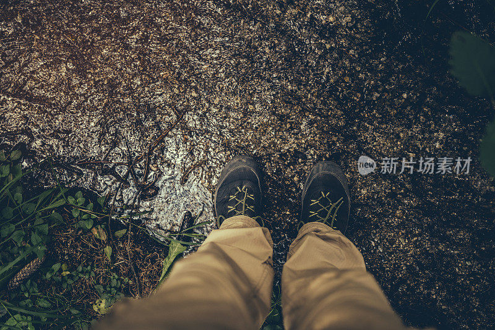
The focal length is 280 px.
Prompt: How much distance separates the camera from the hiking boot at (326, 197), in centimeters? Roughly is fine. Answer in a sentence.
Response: Relative to the camera, the hiking boot at (326, 197) sits at a depth of 66 centimeters.

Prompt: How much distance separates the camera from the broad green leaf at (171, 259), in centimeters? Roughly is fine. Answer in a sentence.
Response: Relative to the camera, the broad green leaf at (171, 259) sits at a depth of 67 centimeters.

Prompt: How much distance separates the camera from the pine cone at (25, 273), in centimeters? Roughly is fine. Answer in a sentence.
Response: Relative to the camera, the pine cone at (25, 273) sits at a depth of 66 centimeters.

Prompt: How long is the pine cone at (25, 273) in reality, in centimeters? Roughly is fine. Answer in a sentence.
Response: From one end to the other, the pine cone at (25, 273) is roughly 11 centimeters.

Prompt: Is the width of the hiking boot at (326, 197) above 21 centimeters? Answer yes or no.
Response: No

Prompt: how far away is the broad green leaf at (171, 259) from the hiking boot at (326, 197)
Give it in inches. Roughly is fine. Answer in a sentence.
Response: Going straight from the hiking boot at (326, 197) to the broad green leaf at (171, 259) covers 16 inches.

